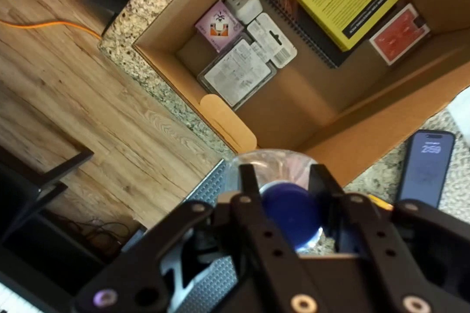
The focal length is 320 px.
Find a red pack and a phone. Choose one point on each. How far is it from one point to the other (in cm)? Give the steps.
Red pack: at (399, 34), depth ~ 58.9 cm
Phone: at (427, 167), depth ~ 53.9 cm
Offset across the image ~ 24.5 cm
Depth offset = 58.9 - 53.9 = 5.0 cm
Straight-line distance = sqrt(offset across the image**2 + depth offset**2) = sqrt(24.5**2 + 5.0**2) = 25.0 cm
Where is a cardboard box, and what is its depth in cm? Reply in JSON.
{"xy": [382, 134], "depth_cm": 44.9}
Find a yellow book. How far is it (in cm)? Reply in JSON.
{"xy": [344, 22], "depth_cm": 56.3}
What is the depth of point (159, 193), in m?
1.624
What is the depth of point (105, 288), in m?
0.082
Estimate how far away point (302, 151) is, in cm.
62.3
